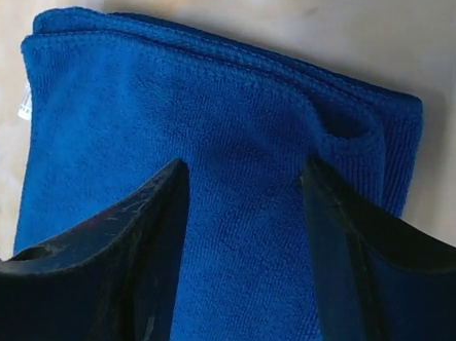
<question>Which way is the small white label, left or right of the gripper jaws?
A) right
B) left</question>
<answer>B) left</answer>
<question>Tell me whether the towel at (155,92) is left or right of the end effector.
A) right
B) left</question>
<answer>B) left</answer>
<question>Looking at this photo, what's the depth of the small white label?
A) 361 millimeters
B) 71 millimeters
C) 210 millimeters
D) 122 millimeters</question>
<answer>C) 210 millimeters</answer>
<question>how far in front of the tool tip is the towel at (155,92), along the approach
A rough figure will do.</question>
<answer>27 millimeters</answer>
